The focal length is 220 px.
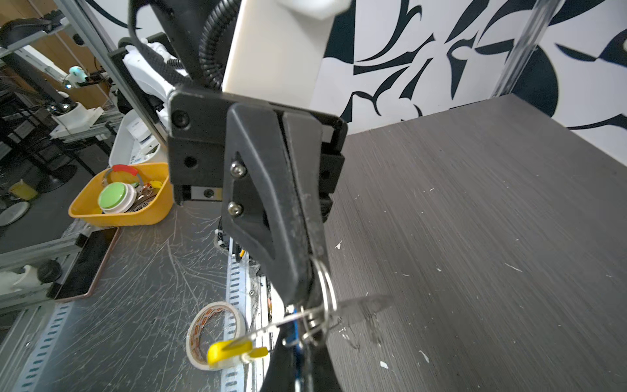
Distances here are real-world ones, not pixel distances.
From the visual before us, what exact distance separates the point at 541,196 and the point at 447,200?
0.558 ft

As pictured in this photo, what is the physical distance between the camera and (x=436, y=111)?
0.72m

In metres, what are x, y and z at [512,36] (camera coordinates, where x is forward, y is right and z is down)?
(0.592, 0.576, -0.407)

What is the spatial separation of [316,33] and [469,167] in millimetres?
559

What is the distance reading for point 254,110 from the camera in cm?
9.8

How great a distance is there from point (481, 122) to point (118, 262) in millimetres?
967

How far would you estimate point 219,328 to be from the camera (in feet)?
1.26

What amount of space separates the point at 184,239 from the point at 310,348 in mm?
521

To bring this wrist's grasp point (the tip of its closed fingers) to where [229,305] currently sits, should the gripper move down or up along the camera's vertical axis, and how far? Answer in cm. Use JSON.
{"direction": "down", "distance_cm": 12.3}

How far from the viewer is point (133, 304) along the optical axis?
1.437ft

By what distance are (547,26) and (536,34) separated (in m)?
0.02

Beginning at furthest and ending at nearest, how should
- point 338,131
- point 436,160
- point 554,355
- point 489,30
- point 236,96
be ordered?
1. point 489,30
2. point 436,160
3. point 554,355
4. point 338,131
5. point 236,96

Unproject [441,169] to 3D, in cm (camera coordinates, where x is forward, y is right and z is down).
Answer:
(52.1, 33.8, -6.5)

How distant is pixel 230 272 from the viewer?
0.44 m

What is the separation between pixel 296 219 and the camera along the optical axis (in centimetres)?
7.2

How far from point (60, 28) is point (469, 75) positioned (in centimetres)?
103.2

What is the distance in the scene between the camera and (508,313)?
33.5 centimetres

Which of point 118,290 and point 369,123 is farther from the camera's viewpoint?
point 369,123

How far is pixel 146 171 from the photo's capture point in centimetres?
61.1

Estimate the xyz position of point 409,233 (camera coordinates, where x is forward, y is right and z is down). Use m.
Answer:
(0.437, 0.219, 0.066)

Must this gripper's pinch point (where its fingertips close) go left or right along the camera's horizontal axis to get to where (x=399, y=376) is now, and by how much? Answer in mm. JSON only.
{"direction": "right", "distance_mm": 144}

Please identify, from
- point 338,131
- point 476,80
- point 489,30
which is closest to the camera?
point 338,131

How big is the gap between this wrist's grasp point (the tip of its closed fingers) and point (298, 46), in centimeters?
12.1

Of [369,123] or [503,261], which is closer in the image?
[503,261]

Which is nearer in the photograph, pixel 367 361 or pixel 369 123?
pixel 367 361

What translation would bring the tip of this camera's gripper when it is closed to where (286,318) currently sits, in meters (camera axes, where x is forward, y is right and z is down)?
(-0.024, -0.003, -0.015)

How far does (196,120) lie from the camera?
100 mm
